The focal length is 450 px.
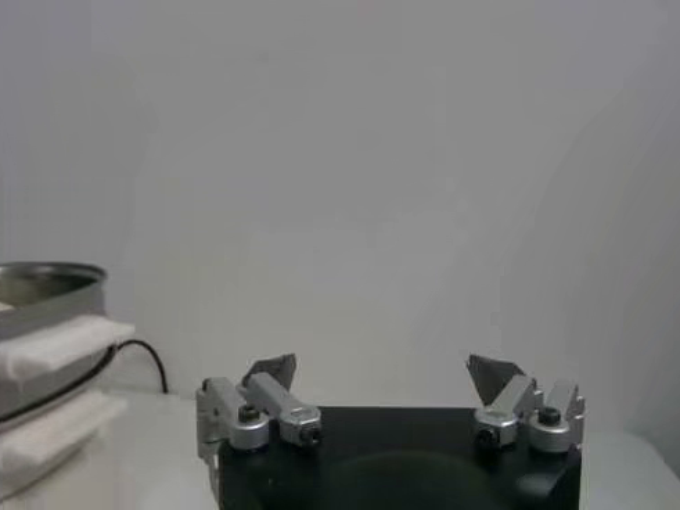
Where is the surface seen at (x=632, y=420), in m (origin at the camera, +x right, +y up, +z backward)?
(0.367, -0.208, -0.546)

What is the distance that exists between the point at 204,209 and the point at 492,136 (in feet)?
1.275

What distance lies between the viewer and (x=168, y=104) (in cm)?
62.1

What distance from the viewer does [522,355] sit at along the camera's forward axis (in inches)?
22.15

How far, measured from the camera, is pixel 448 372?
58.7cm

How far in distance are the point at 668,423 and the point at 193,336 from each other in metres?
0.640

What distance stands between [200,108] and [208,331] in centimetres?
30.8

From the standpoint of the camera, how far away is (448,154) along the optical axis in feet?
1.784

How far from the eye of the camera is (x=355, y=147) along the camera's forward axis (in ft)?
1.869

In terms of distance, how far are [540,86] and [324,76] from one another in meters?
0.258

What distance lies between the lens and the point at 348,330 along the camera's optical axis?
60.9 cm

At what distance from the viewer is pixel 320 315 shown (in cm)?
61.5

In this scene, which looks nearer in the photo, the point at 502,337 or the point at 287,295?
the point at 502,337

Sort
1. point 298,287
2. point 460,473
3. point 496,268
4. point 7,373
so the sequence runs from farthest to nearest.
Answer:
point 298,287 → point 496,268 → point 7,373 → point 460,473

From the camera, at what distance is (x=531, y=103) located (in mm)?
514

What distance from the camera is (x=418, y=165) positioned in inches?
21.80

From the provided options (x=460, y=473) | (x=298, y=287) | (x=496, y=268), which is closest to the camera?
(x=460, y=473)

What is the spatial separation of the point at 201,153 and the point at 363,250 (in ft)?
0.839

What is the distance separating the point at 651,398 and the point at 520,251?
0.806 ft

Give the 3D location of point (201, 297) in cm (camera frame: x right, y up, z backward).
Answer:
(-19.6, -6.0, -65.4)

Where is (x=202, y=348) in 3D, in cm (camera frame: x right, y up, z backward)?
(-19.8, -13.5, -66.6)

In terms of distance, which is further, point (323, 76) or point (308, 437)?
point (323, 76)

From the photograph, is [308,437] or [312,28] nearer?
[308,437]
